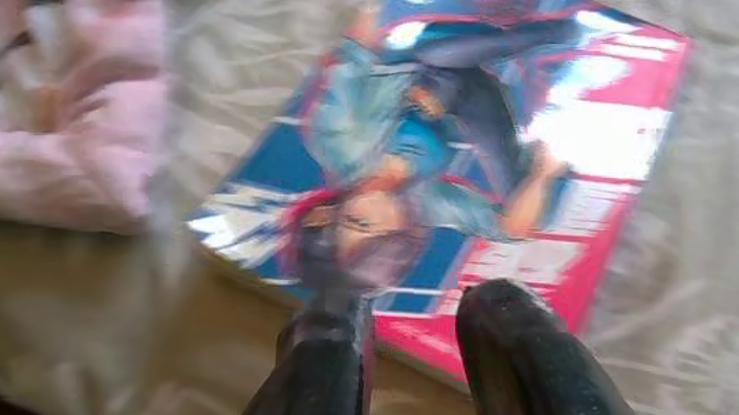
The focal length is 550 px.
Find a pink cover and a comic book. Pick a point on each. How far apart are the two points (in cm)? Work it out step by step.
Pink cover: at (72, 122), depth ≈ 23.0 cm
Comic book: at (470, 142), depth ≈ 24.0 cm
Offset across the image ≈ 16.8 cm
Depth offset = 24.0 - 23.0 = 1.0 cm
Total distance = √(offset across the image² + depth offset²) = √(16.8² + 1.0²) = 16.8 cm
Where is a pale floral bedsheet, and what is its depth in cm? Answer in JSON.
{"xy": [120, 339], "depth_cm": 23.1}
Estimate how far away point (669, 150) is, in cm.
25.2
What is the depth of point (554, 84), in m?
0.256
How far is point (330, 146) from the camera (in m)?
0.232
